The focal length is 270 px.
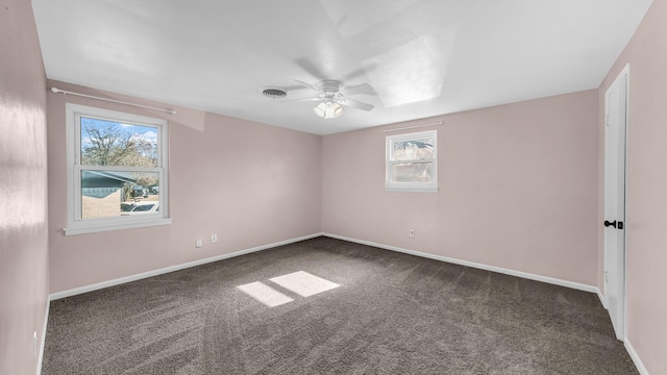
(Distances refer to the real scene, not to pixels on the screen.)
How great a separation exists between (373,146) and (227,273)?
128 inches

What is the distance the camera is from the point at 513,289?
3.10 meters

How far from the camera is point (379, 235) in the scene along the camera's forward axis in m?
5.02

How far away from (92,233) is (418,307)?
12.0ft

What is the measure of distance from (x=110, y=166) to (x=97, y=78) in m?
1.01

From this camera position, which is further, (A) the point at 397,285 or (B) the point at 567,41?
(A) the point at 397,285

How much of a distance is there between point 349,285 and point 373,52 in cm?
253

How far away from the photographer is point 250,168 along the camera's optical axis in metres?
4.62

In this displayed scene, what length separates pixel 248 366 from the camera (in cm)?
184

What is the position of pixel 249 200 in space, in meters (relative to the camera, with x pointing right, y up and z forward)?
(-1.45, -0.22, 4.62)

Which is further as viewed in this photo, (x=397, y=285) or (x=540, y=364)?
(x=397, y=285)

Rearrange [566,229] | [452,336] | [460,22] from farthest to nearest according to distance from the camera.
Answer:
[566,229], [452,336], [460,22]

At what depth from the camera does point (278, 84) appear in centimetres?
288

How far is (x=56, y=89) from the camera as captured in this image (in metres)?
2.77

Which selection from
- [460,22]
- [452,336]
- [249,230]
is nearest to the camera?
[460,22]

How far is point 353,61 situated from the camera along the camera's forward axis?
2324 millimetres

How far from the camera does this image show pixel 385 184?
4902 millimetres

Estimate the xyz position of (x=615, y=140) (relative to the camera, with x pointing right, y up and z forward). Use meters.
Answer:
(2.39, 0.40, 2.28)

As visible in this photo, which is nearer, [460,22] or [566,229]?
[460,22]

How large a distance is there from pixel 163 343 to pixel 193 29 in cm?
236

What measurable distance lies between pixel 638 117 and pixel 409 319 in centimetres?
227

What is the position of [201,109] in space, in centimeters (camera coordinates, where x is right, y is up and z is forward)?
(-192, 113, 391)

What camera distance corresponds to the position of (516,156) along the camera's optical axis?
3.49 metres
